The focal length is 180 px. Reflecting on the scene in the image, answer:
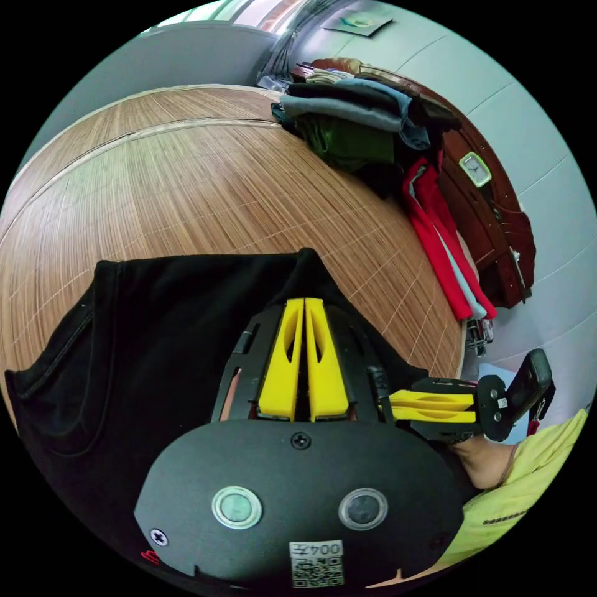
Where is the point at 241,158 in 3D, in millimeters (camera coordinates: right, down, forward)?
(-135, -331, 306)

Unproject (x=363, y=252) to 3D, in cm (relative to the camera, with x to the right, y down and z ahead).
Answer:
(13.9, -11.1, 36.3)

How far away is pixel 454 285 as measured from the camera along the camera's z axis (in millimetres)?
534

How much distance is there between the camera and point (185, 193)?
21.9cm

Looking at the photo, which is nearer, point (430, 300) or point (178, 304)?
point (178, 304)

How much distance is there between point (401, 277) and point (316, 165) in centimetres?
40.7

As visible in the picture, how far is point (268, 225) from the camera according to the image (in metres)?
0.270

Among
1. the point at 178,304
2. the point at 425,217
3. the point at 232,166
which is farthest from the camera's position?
the point at 425,217

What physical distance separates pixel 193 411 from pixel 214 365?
5.5 cm

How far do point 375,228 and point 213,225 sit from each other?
0.403 m

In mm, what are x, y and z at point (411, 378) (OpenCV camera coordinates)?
(193, 130, 250)

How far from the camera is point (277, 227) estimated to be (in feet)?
0.909

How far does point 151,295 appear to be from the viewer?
0.147m

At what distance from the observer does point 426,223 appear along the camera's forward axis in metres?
0.607

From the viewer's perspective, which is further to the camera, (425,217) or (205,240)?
(425,217)

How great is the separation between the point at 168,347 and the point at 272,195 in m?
0.307

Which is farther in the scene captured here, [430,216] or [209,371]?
[430,216]

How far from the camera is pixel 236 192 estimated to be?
26.5 centimetres

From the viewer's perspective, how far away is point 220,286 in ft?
0.636

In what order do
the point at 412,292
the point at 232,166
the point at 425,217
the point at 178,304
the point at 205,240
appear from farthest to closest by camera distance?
the point at 425,217 → the point at 412,292 → the point at 232,166 → the point at 205,240 → the point at 178,304

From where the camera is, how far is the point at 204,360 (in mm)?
160

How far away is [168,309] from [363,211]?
50.3 centimetres

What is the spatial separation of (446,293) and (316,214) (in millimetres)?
587
